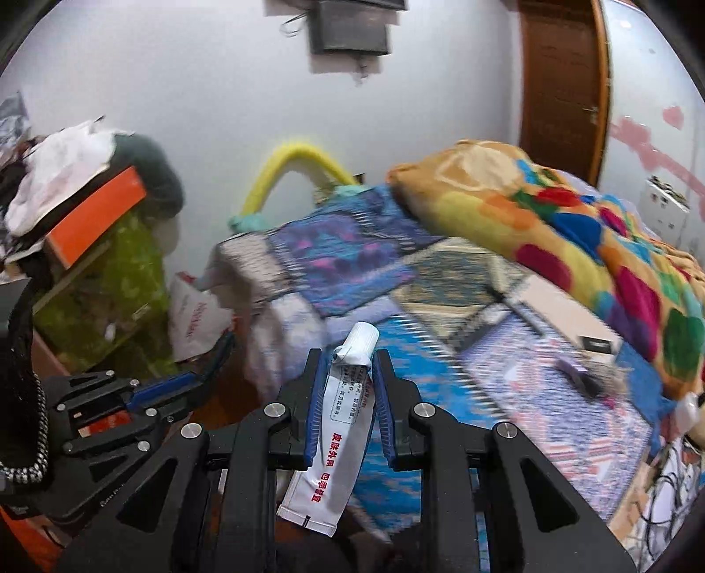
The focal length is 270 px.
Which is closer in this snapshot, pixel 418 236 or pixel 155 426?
pixel 155 426

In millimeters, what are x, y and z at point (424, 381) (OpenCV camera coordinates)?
(94, 104, 298)

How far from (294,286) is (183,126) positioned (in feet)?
2.894

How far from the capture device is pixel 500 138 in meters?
2.014

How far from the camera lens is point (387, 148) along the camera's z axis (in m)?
1.386

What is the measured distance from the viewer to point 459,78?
135.5 cm

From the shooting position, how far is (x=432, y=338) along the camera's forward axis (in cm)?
34.5

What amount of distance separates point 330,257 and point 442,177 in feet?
1.414

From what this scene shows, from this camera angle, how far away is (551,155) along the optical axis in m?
1.784

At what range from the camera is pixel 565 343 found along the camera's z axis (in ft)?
0.973

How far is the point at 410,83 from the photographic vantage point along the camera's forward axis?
120.3 cm

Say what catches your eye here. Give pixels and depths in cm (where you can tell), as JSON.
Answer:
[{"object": "bright multi-coloured blanket", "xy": [573, 221], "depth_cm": 44.0}, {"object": "yellow curved pipe", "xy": [298, 150], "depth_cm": 106.0}, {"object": "white plastic bag", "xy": [194, 318], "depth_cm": 86.8}, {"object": "orange box", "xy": [97, 216]}, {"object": "white tube", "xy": [339, 419], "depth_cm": 11.3}]

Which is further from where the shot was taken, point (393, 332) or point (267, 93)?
point (267, 93)

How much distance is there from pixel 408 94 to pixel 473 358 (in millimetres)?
1557

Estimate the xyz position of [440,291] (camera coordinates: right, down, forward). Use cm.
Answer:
(15.3, -0.2, 41.3)

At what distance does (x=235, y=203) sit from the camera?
3.490ft

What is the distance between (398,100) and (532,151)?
5.744ft

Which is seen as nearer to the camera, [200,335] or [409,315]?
[409,315]
